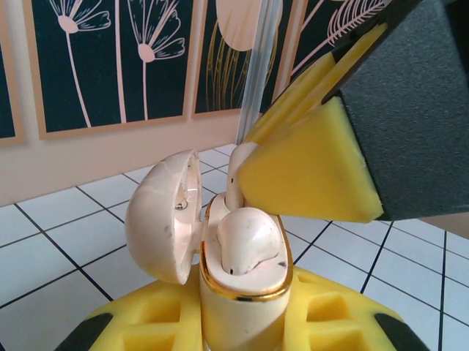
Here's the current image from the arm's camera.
(1) If I tell you to grab whichever is farther left in the image, which do you take, the cream earbud located at [248, 234] or the lid?
Solution: The lid.
(2) If I tell someone standing where the camera is to look right of the cream earbud located at [248, 234] to find the lid, is that correct advice?
Solution: No.
